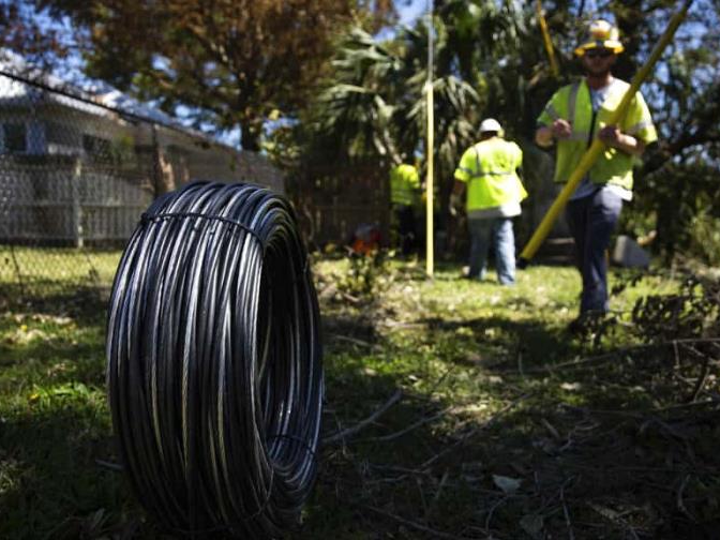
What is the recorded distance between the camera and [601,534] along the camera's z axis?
7.25 ft

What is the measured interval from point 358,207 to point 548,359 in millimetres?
9885

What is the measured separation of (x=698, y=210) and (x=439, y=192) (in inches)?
172

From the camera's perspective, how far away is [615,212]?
4.90 meters

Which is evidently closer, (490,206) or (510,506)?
(510,506)

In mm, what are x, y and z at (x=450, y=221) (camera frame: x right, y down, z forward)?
(1509, -814, 12409)

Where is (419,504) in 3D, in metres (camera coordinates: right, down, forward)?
(0.19, 0.75, 2.39)

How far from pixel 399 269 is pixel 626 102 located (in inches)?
185

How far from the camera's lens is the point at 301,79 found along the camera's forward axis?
19.4m

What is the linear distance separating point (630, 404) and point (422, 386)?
960mm

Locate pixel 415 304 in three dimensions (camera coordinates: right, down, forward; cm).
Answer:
(46, 29, 623)

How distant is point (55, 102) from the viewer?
11270 mm

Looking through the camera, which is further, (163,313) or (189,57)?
(189,57)

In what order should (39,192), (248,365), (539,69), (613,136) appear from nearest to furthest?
(248,365)
(613,136)
(39,192)
(539,69)

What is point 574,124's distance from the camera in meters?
5.08

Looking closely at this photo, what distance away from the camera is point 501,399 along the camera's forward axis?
351cm

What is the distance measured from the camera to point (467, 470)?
2.67 metres

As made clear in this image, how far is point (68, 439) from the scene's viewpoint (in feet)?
8.62

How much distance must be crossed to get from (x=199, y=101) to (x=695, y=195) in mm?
14544

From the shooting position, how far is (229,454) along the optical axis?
1827 mm

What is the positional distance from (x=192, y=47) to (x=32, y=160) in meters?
10.7

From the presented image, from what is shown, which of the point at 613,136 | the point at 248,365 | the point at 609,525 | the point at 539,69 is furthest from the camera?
the point at 539,69

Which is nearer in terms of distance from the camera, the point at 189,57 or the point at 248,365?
the point at 248,365
